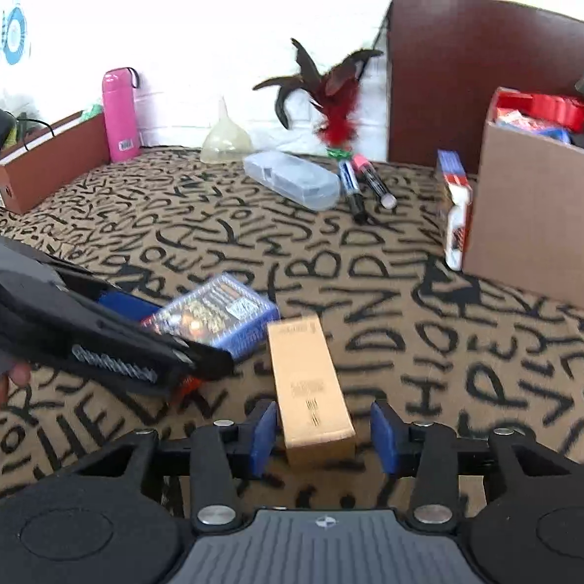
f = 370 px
Estimate the tan carton's real width, not how big it looks in the image.
A) 3.7 inches
B) 0.6 inches
C) 2.1 inches
D) 1.1 inches
D
ok so the tan carton and the low brown tray, which one is further away from the camera in this shot
A) the tan carton
B) the low brown tray
B
depth from camera for the pink bottle
A) 21.6 inches
B) 11.0 inches
C) 83.3 inches
D) 42.5 inches
A
